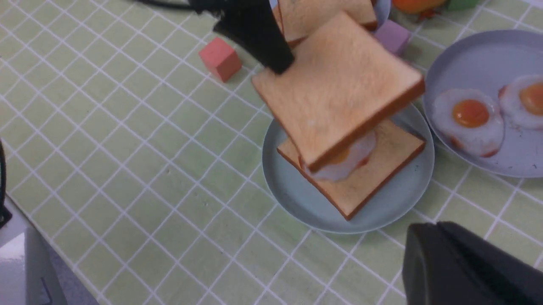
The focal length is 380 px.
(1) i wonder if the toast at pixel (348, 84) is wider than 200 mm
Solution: no
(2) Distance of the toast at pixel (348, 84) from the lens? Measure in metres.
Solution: Maybe 0.357 m.
